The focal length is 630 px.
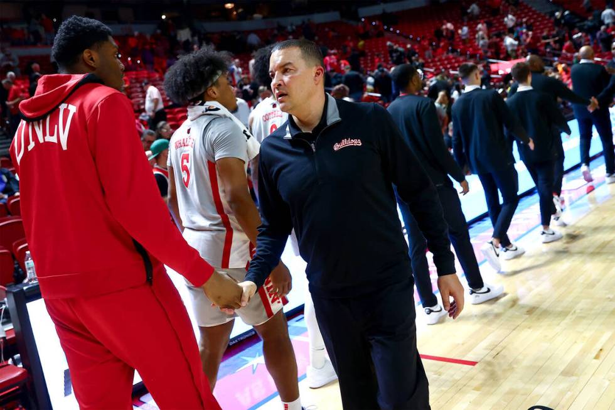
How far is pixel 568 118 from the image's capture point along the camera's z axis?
11984mm

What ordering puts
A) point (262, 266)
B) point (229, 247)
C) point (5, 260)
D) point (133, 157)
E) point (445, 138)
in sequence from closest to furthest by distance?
1. point (133, 157)
2. point (262, 266)
3. point (229, 247)
4. point (5, 260)
5. point (445, 138)

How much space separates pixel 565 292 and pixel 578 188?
148 inches

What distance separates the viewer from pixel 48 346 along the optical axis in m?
3.31

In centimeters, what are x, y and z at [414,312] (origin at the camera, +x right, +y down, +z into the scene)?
(38, 38, 222)

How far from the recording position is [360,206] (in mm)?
2111

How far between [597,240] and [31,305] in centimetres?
479

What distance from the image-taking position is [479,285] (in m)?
4.61

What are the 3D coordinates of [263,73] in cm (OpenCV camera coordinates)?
(-26, -76, 363)

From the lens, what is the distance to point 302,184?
215cm

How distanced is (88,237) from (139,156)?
291 mm

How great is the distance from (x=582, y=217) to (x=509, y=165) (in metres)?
1.95

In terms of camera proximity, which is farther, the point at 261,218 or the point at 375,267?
the point at 261,218

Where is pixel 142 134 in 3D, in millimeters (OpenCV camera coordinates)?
(-2423, -1030, 9180)

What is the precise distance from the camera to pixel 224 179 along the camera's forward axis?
2709mm

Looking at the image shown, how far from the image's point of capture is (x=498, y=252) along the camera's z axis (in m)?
5.42

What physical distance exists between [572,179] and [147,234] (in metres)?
7.77

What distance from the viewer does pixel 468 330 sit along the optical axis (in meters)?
4.14

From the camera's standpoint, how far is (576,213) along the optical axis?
678cm

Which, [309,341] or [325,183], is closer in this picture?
[325,183]

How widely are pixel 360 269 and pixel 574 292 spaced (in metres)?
3.03

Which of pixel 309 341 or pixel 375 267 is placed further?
pixel 309 341

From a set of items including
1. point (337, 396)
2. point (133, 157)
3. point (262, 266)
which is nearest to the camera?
point (133, 157)
